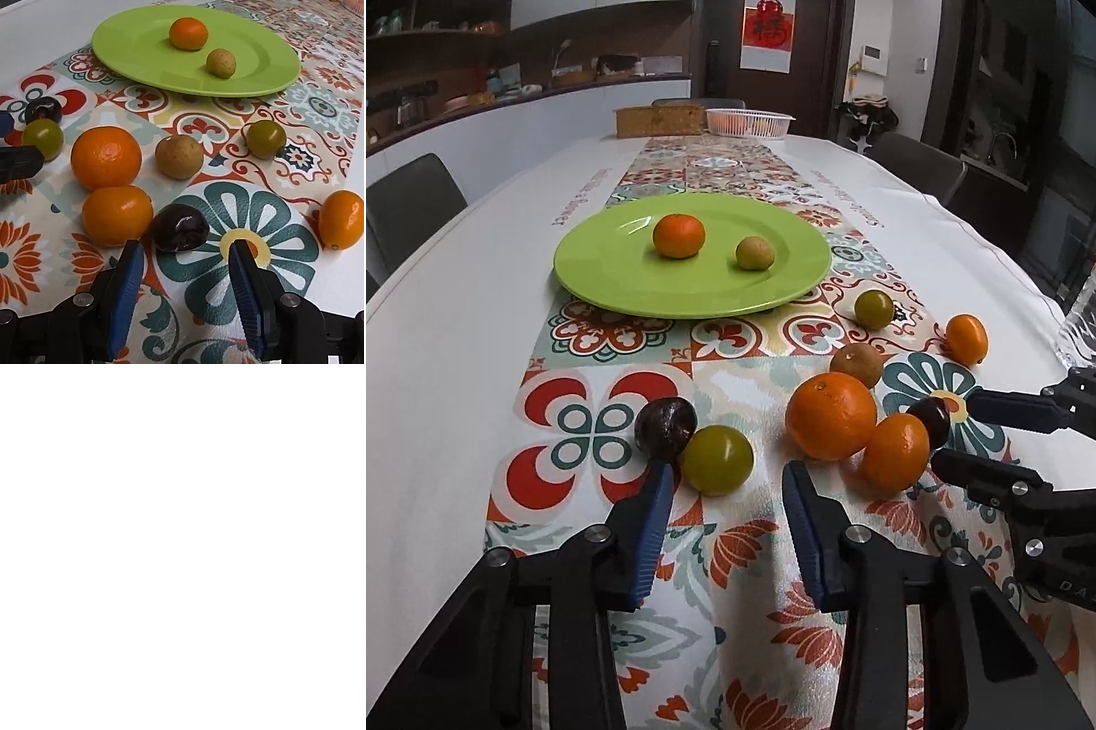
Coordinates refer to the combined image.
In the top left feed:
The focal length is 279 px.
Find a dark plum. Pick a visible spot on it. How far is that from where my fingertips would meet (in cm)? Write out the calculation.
Where the fingertips would meet: at (188, 248), depth ≈ 12.9 cm
Dark plum: at (180, 221), depth ≈ 12.8 cm
Forward = object depth − fingertip depth = 12.8 − 12.9 = -0.1 cm
Right of the fingertips ≈ -0.4 cm
Down from the fingertips ≈ -1.3 cm
Distance = √(forward² + right² + down²) = √((-0.1)² + (-0.4)² + (-1.3)²) = 1.4 cm
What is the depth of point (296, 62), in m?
0.261
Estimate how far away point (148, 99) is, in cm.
22.0
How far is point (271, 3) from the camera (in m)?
0.505
